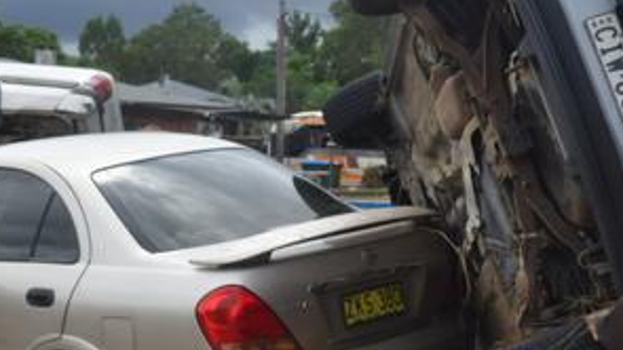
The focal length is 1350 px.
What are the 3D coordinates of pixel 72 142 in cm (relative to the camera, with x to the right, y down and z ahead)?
(-116, -16, 650)

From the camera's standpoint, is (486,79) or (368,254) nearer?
(486,79)

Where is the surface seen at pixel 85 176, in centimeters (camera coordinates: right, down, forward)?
(-99, 0, 587)

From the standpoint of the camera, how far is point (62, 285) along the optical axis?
5569mm

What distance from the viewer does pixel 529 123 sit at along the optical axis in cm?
459

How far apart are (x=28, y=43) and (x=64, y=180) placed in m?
73.9

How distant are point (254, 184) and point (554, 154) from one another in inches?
78.3

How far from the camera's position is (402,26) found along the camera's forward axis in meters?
5.72

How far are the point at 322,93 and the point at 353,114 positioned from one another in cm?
7326

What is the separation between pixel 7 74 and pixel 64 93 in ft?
1.91

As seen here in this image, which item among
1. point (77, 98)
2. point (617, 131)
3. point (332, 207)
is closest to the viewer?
point (617, 131)

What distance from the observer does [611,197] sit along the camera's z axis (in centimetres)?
411

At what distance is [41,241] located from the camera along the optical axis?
583 cm

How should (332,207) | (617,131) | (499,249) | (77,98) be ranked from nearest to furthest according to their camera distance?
(617,131), (499,249), (332,207), (77,98)

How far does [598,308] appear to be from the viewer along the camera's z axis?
4431 mm

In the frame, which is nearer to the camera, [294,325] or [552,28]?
[552,28]

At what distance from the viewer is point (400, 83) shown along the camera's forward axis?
246 inches

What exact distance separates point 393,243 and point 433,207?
1.79 feet

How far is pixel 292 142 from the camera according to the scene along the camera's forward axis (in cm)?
3723

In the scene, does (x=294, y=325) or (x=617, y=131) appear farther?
(x=294, y=325)

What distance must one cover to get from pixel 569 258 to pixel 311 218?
1.62 metres

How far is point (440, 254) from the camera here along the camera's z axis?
5.84 meters

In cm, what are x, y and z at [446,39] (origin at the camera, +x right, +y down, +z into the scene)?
(48, -48, 480)
